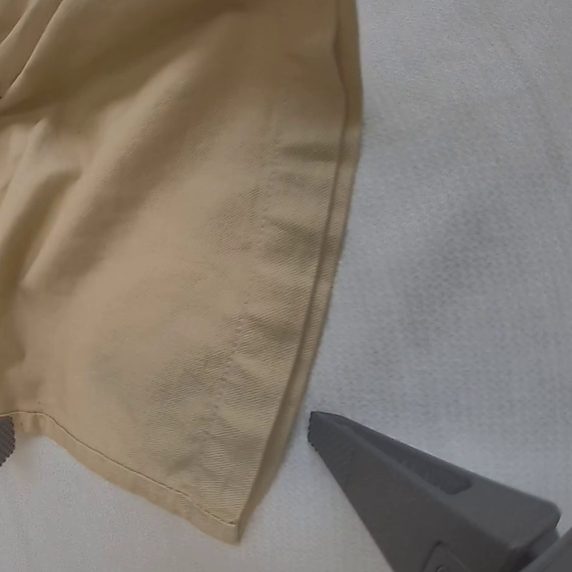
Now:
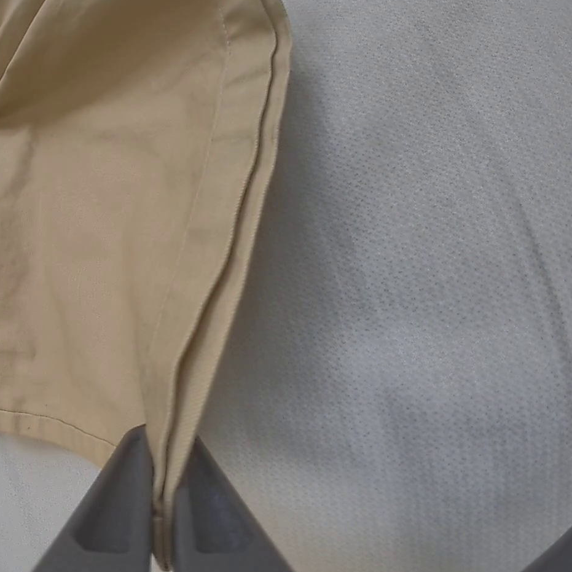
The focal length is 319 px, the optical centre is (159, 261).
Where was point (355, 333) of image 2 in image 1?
[414, 442]
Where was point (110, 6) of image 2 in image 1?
[164, 3]
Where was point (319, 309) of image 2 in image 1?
[382, 411]
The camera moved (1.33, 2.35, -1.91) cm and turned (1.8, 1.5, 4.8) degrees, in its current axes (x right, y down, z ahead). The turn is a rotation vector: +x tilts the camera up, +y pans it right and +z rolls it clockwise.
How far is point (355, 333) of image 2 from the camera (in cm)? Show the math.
Match in image 1: (414, 442)
Lens distortion: too large to triangulate
Depth by eye ≈ 8.3 cm
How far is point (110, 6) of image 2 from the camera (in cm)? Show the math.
Match in image 1: (164, 3)
Lens distortion: too large to triangulate
Depth by eye ≈ 11.5 cm
